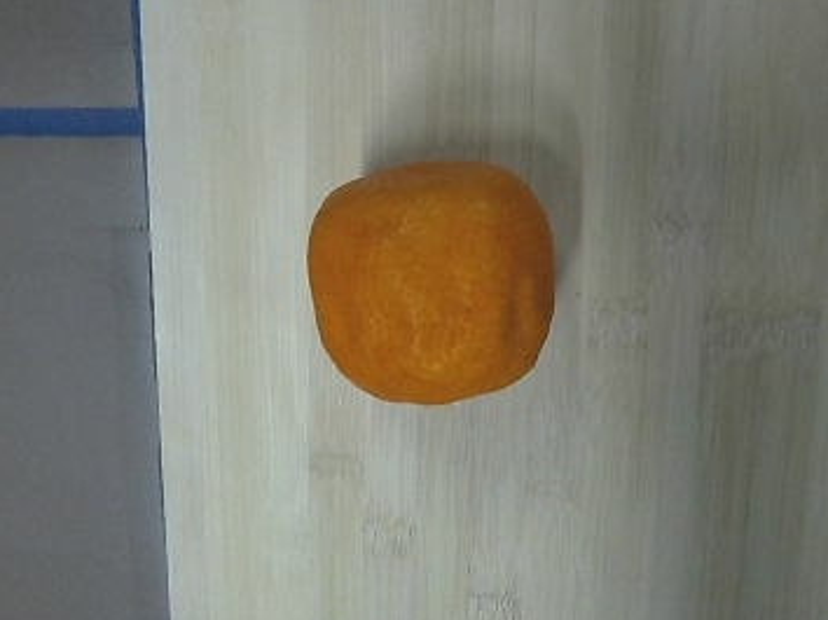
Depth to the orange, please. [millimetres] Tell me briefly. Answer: Estimated at 301 millimetres.
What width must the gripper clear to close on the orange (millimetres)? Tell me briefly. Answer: About 71 millimetres across.
